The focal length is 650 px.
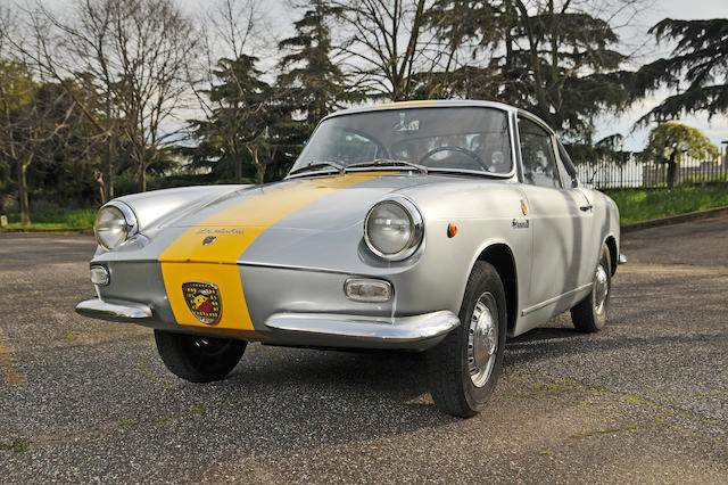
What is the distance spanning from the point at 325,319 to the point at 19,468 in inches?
53.8

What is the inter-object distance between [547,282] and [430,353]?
129cm

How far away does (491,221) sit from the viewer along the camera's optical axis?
3.18 meters

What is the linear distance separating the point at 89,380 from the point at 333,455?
1971mm

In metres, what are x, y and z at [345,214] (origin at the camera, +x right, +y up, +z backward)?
(-0.09, 0.13, -2.95)

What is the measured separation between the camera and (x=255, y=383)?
151 inches

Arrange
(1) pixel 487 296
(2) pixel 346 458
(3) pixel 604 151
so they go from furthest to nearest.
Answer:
(3) pixel 604 151
(1) pixel 487 296
(2) pixel 346 458

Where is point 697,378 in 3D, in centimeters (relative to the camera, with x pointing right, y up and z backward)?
(196, -80, -381)

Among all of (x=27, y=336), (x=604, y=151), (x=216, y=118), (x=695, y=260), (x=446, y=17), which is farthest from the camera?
(x=604, y=151)

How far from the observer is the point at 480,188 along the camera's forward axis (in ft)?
10.8

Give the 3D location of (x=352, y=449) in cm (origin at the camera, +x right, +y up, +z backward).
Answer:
(-5, -88, -276)

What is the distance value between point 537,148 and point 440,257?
2.00 metres

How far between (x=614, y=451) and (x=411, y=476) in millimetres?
909

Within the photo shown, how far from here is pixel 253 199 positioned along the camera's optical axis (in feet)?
11.4

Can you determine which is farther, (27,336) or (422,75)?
(422,75)

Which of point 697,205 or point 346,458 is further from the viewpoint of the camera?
point 697,205

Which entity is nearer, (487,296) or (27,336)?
(487,296)

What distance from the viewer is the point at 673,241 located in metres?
12.5

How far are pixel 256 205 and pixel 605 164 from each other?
2377cm

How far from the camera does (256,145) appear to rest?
20.8m

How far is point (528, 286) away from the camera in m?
3.62

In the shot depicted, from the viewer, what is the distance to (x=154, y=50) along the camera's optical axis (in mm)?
19344

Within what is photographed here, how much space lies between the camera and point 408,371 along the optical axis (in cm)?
400
